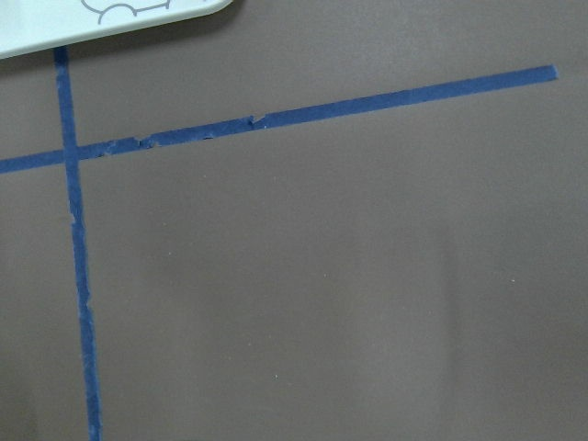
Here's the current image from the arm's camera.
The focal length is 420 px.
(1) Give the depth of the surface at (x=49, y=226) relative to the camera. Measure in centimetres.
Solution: 29.5 centimetres
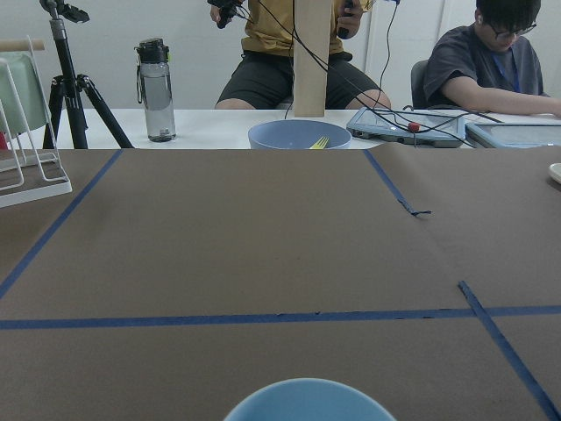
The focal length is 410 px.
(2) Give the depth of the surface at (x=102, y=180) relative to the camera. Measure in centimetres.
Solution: 55.6 centimetres
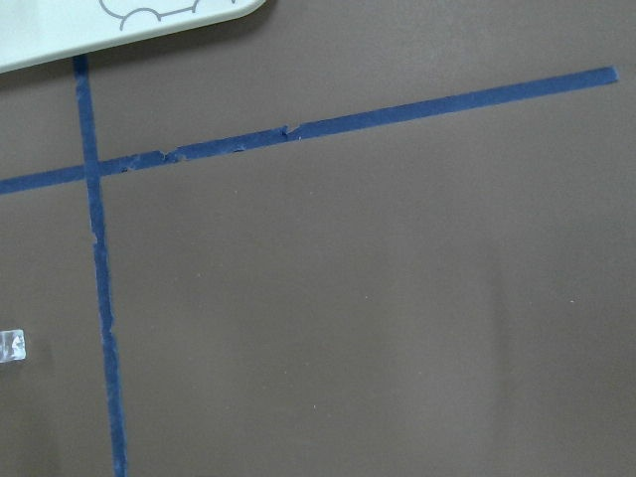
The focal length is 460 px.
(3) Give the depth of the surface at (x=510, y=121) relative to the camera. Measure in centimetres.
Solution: 27.0 centimetres
